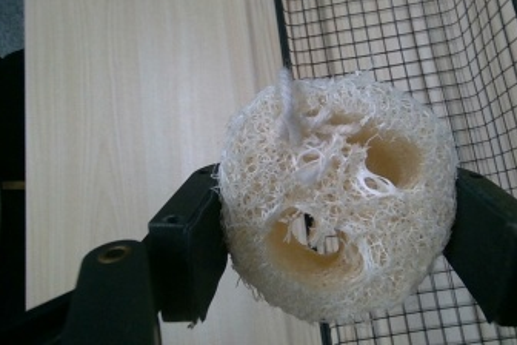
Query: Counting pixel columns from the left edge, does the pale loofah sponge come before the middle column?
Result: no
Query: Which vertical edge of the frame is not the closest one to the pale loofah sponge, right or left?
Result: left
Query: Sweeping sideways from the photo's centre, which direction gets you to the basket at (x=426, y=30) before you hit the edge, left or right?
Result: right
